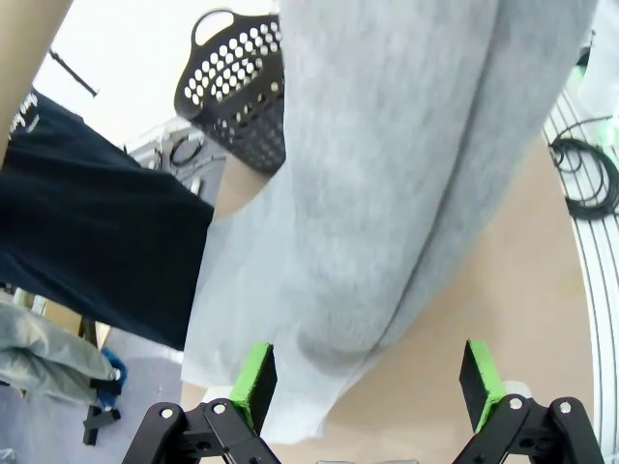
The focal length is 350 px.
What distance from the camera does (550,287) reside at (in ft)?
1.153

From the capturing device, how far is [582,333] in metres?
0.310

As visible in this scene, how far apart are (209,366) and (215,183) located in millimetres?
1527

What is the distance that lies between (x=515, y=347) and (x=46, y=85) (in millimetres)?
2744

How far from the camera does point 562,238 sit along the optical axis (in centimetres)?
36.6

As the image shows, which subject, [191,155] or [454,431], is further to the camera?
[191,155]

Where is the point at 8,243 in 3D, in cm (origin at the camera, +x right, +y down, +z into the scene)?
(-38.8, 0.9, 32.8)

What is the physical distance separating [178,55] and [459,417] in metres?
1.329

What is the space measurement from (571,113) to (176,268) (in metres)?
0.872

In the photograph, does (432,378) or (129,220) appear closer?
(432,378)

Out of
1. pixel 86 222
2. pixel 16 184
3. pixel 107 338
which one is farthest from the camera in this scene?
pixel 107 338

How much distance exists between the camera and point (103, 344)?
183.4 cm

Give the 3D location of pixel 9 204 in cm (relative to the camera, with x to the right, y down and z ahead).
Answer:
(-37.9, -4.0, 32.1)

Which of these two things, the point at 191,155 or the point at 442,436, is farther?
the point at 191,155

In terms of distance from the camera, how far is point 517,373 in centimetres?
33.0

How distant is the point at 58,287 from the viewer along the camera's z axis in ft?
1.349

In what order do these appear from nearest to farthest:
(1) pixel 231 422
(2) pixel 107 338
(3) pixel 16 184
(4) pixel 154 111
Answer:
(1) pixel 231 422 < (3) pixel 16 184 < (4) pixel 154 111 < (2) pixel 107 338

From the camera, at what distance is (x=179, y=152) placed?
2.168 meters

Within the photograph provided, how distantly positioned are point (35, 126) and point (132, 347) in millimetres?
1671

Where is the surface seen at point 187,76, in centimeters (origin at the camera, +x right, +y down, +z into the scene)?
(-21.3, -27.7, 53.7)

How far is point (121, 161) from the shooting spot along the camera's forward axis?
1.719ft

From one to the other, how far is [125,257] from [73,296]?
103 millimetres

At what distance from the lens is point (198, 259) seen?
62.2 centimetres
